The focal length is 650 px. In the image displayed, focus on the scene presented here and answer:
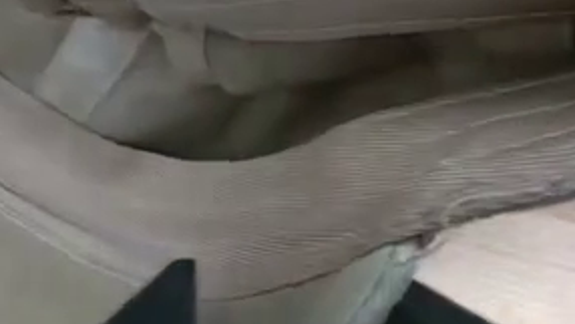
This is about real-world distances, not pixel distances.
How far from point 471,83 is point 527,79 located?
12 millimetres

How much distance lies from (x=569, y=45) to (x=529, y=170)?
0.03 m

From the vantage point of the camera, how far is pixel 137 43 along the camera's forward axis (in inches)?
5.47

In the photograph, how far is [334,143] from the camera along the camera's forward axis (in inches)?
4.67

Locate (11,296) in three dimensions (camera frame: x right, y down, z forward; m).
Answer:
(-0.068, 0.033, 0.154)

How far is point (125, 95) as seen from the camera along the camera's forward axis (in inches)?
5.62

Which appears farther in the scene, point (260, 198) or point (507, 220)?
point (507, 220)

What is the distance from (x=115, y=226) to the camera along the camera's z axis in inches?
5.76

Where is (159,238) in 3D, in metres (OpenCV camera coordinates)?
(-0.028, 0.017, 0.142)

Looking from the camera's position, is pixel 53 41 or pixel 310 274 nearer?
pixel 310 274

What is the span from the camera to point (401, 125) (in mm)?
111

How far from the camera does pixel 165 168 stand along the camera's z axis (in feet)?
0.47

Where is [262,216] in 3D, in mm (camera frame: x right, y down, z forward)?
(-5, 10, 125)

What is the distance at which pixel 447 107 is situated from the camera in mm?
109

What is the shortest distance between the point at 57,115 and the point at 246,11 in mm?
52

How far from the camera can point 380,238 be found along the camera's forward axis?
107mm

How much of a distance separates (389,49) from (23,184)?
87 millimetres

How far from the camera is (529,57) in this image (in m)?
0.12

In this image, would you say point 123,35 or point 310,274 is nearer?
point 310,274

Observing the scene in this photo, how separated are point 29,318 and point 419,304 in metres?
0.11
